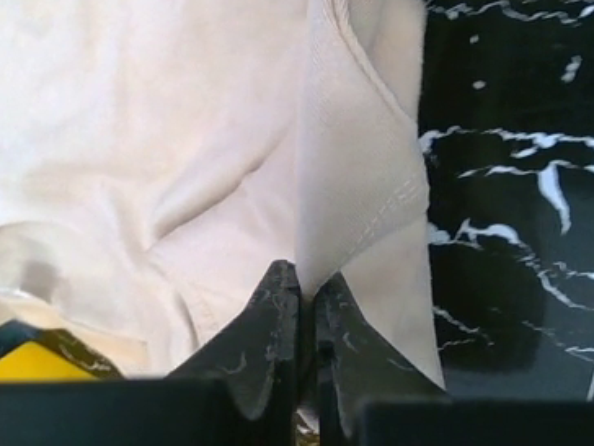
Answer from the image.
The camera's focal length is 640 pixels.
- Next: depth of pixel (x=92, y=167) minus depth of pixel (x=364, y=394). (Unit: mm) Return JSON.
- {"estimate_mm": 208}
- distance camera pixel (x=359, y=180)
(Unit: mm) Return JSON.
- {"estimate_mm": 136}
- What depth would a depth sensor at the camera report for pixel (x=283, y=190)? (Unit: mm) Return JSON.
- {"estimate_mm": 223}
